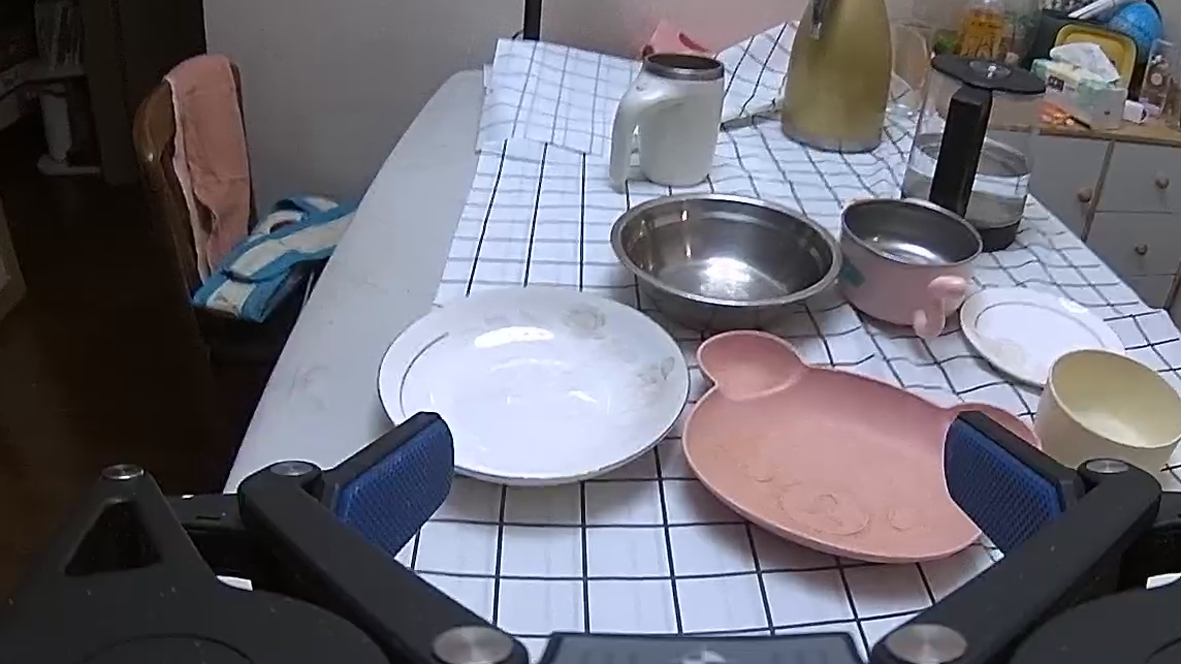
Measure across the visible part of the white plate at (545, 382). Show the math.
Real size ≈ 20.6 cm
Edges: (379, 386), (688, 386)
Apparent size = 688 - 379 = 309 px
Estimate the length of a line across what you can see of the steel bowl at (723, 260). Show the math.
Real size ≈ 18.4 cm
Edges: (617, 256), (839, 267)
Apparent size = sqrt((839 - 617)^2 + (267 - 256)^2) = 222 px
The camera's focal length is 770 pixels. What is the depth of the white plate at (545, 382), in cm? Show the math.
Distance from the camera = focal length * real size / apparent size = 770 * 20.6 / 309 = 51.3 cm
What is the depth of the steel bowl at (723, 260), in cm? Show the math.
Distance from the camera = focal length * real size / apparent size = 770 * 18.4 / 222 = 63.8 cm
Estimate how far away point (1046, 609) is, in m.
0.063
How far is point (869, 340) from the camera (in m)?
0.616
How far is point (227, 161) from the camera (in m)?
1.119
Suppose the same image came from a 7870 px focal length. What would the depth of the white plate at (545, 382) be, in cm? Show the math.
Distance from the camera = focal length * real size / apparent size = 7870 * 20.6 / 309 = 524.7 cm
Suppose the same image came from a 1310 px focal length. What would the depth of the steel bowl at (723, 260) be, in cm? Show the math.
Distance from the camera = focal length * real size / apparent size = 1310 * 18.4 / 222 = 108.6 cm
